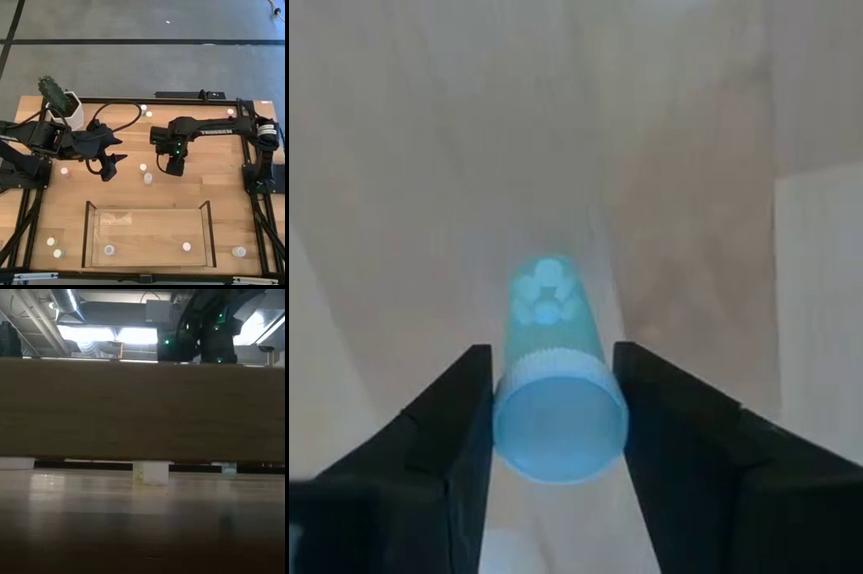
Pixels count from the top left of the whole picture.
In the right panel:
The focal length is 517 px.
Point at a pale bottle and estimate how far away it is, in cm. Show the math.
Position in the image: (554, 391)
Edge pixels: (503, 369), (610, 369)
Size in pixels = 610 - 503 = 107 px
Actual size ≈ 2.0 cm
Distance from the camera = focal length * actual size / size in pixels = 517 * 2.0 / 107 = 9.7 cm
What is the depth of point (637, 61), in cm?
13.3
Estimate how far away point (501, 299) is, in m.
0.164
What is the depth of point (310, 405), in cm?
19.0
